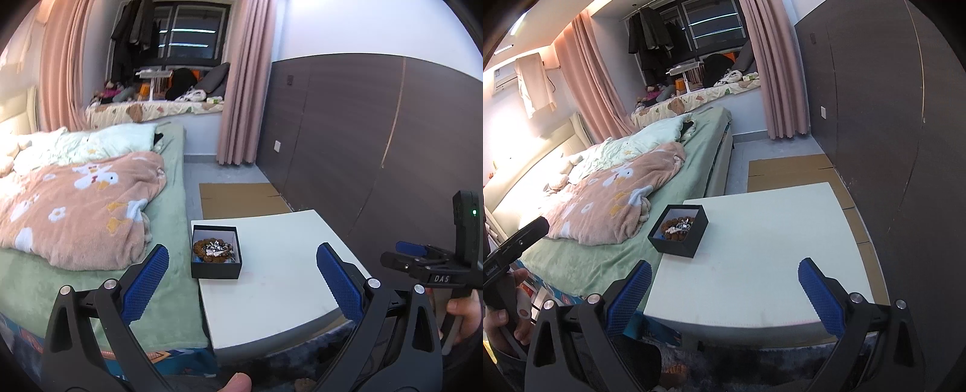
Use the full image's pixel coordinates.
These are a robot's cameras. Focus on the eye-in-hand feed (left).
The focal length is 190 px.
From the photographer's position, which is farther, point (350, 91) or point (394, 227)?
point (350, 91)

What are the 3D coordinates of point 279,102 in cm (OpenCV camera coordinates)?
(35.6, -84.8, 156.9)

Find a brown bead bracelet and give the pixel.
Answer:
(201, 248)

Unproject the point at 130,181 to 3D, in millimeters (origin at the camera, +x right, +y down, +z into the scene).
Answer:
(-378, -38, 550)

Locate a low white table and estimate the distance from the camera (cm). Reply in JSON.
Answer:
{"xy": [281, 286], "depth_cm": 38.6}

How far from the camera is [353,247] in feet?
2.81

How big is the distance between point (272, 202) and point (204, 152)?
975 millimetres

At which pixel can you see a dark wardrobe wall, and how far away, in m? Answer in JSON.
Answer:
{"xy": [362, 136], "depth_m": 0.783}

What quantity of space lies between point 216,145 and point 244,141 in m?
0.32

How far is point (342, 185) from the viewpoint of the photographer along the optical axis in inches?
37.64

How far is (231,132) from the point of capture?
1793 millimetres

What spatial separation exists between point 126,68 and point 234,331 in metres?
2.54

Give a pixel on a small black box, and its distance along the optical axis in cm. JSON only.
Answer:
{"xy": [216, 269], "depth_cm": 36.3}

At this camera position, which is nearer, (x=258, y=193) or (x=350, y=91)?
(x=350, y=91)

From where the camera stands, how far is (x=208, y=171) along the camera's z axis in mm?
1897

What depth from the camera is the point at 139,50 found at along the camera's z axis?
5.326 feet

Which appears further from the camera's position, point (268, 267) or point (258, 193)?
point (258, 193)

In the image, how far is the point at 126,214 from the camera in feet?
1.37

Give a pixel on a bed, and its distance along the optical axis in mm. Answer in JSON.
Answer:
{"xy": [173, 216], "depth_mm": 555}

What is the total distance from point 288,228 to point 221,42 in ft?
9.37

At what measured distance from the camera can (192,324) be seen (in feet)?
0.94

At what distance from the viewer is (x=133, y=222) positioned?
41.4 centimetres
